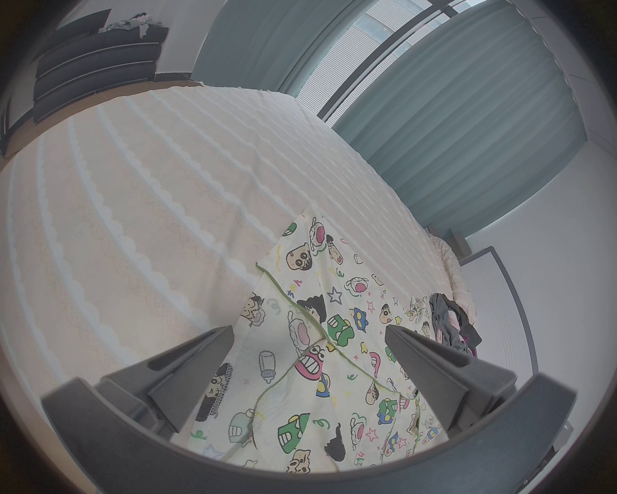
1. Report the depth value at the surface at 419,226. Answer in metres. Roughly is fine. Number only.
1.04
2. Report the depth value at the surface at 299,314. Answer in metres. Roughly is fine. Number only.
0.21
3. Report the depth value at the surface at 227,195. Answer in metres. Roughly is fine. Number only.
0.24
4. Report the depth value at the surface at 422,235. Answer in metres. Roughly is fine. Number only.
0.97
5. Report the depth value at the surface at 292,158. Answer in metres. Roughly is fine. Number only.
0.41
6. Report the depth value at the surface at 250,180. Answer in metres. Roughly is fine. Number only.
0.28
